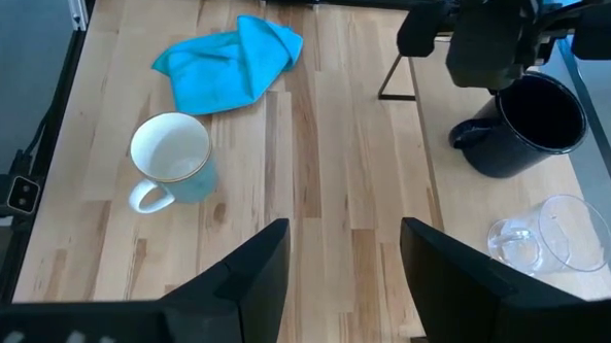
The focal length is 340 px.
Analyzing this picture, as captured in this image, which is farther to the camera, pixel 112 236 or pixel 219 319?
pixel 112 236

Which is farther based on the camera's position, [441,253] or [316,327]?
[316,327]

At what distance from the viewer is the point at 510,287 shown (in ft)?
0.196

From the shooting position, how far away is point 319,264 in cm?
49.3

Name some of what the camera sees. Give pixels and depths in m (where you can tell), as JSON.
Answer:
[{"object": "small clear glass cup", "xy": [548, 236]}, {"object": "light-wood shelf", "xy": [466, 215], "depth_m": 0.383}]

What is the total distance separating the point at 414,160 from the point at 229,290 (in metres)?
0.558

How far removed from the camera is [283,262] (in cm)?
9.3

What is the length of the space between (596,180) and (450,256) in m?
2.140

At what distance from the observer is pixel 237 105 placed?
566 mm

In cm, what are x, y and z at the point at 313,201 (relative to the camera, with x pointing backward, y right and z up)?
(-53.0, 1.4, -4.8)

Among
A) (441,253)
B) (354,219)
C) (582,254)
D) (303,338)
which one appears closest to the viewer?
(441,253)

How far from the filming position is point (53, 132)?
52.8cm

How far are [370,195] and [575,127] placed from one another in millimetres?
284

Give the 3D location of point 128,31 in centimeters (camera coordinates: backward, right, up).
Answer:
(-62.3, -32.5, 25.7)

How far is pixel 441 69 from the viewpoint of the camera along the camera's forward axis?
46.8 centimetres

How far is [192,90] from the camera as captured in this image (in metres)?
0.565

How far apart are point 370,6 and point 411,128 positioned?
303 mm

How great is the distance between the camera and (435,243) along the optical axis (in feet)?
0.269
